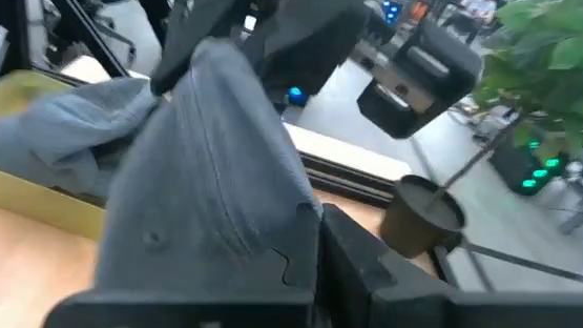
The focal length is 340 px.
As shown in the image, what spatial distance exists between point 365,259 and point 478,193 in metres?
3.26

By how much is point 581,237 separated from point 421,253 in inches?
131.76

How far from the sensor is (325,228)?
0.285 feet

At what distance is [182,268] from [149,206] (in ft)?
0.09

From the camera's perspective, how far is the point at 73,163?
341mm

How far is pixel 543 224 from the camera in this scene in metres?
2.93

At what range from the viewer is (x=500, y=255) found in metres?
2.38

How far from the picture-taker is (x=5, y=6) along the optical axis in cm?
43.8

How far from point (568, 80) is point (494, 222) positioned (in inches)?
107.29

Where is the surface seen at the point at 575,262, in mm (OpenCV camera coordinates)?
(2157, 748, 2662)

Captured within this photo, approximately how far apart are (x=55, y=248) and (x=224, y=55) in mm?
361

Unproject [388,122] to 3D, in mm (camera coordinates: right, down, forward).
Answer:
(53, -23, 189)

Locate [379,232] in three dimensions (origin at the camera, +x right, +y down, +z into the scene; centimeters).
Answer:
(14.9, 11.7, 58.6)

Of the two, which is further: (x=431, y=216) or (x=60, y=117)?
(x=431, y=216)

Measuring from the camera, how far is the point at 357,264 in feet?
0.22

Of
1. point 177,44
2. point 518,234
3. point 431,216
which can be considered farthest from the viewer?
point 518,234

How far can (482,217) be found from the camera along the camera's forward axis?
268.1 cm

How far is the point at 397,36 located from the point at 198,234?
0.13 metres

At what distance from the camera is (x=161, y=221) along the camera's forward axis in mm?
128

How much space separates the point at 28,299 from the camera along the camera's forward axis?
320 mm

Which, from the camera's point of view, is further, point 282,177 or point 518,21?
point 518,21

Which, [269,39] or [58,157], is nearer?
[269,39]

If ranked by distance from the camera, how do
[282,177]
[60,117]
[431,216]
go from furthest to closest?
1. [431,216]
2. [60,117]
3. [282,177]
